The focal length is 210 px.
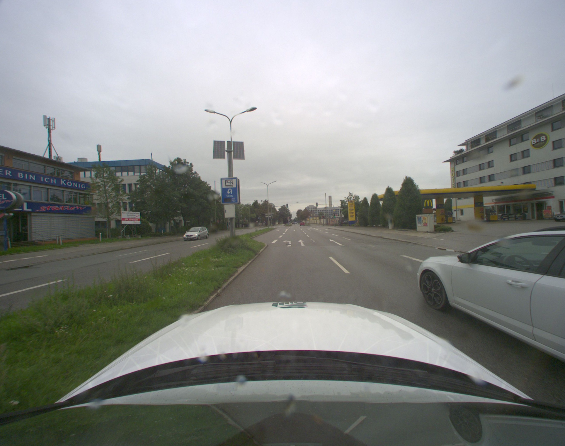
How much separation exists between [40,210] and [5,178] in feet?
13.1

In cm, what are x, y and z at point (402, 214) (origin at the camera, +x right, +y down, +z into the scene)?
(1357, -85, 2472)

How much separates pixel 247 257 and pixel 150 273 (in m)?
4.43

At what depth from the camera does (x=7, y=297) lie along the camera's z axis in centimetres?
532

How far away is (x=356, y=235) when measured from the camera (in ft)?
72.5

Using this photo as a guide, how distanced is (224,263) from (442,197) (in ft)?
139

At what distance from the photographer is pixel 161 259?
10.4 meters

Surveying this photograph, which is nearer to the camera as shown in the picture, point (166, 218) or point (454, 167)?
point (166, 218)

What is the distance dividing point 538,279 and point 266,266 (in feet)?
20.8

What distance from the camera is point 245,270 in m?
6.80

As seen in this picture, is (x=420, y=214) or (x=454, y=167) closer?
(x=420, y=214)

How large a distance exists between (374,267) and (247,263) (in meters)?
4.35

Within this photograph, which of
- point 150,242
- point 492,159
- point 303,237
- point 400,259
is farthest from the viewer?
point 492,159

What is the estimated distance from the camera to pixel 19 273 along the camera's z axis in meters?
8.91

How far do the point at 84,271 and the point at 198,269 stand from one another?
20.5ft

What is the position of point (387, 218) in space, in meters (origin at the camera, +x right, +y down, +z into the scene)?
(14.20, -0.42, 29.65)

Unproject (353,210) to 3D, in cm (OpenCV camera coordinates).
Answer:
(1565, -267, 4926)

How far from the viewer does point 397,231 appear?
22.8 meters

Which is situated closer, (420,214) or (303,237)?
(303,237)

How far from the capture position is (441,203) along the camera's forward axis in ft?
122

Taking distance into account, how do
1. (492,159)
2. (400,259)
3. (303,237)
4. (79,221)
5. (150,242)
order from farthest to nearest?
(492,159), (79,221), (150,242), (303,237), (400,259)

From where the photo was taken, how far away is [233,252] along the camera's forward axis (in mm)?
8982

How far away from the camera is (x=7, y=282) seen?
7.23 meters
